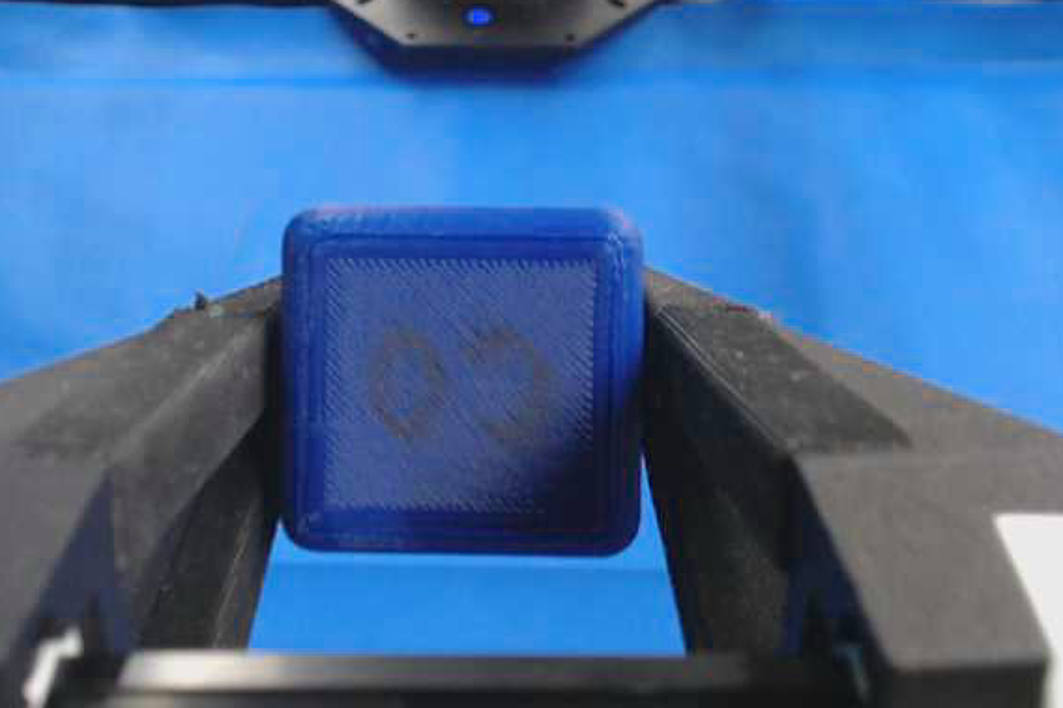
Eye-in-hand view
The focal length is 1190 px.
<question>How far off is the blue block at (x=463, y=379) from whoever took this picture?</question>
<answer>about 138 millimeters</answer>
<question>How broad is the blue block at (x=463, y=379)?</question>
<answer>about 41 millimeters</answer>
